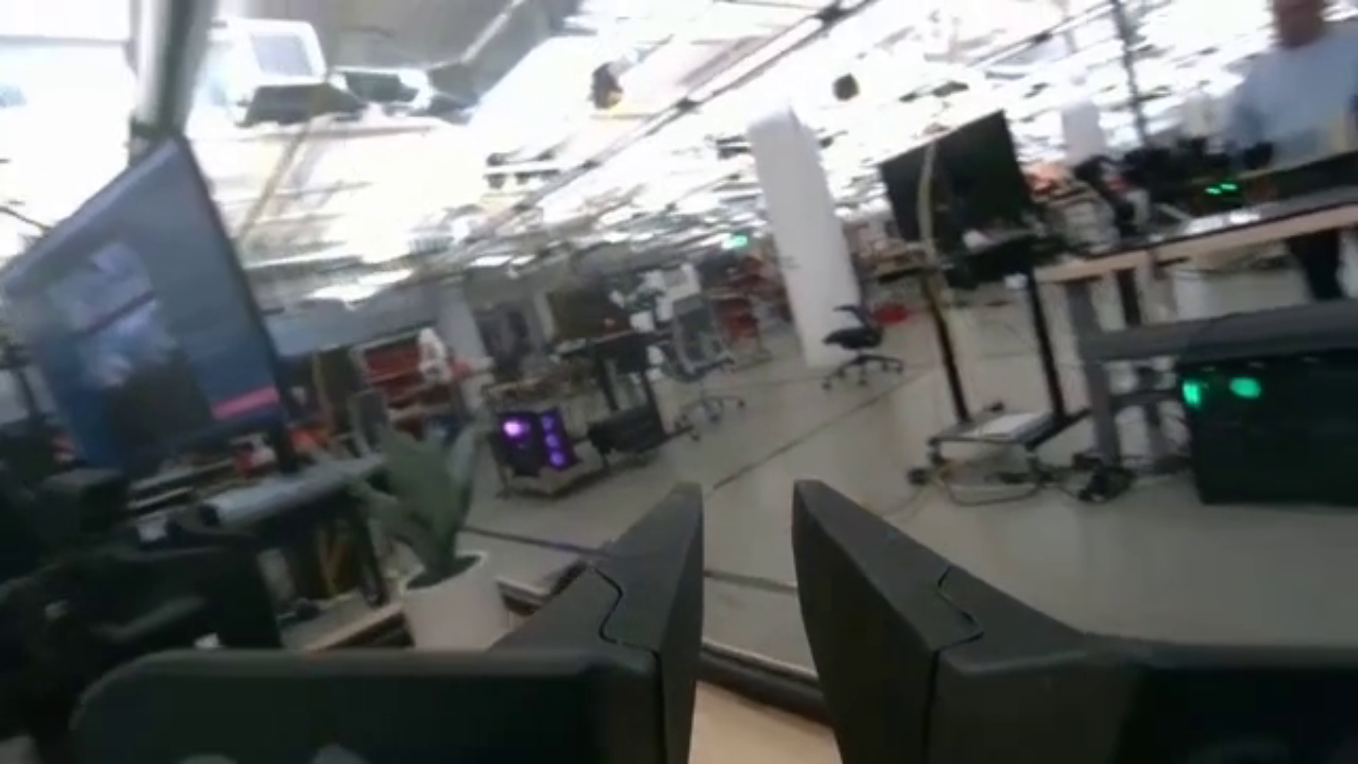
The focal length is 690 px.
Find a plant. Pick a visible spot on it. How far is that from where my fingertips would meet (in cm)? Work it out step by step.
Where the fingertips would meet: pixel (748, 502), depth ≈ 10.9 cm
Plant: pixel (421, 512), depth ≈ 67.8 cm
Ahead = object depth - fingertip depth = 67.8 - 10.9 = 56.9 cm
Right of the fingertips ≈ -26.8 cm
Down from the fingertips ≈ 10.7 cm
Straight-line distance = √(ahead² + right² + down²) = √(56.9² + (-26.8)² + 10.7²) = 63.8 cm
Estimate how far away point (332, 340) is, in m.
5.054
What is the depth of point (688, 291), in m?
5.613
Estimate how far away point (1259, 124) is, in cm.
256.3
